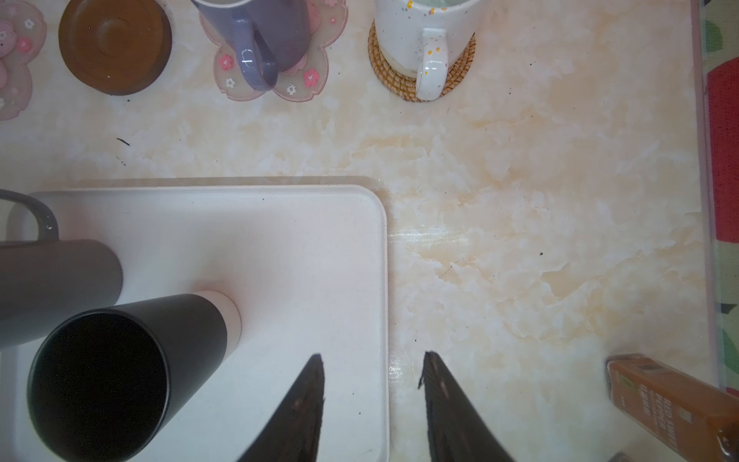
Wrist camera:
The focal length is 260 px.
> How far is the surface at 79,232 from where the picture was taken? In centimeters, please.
26.6
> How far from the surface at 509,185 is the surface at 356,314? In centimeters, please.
19.5
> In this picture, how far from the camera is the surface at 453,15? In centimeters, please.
17.0
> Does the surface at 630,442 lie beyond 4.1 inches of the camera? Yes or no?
Yes.
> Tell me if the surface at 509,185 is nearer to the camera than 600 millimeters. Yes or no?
Yes.
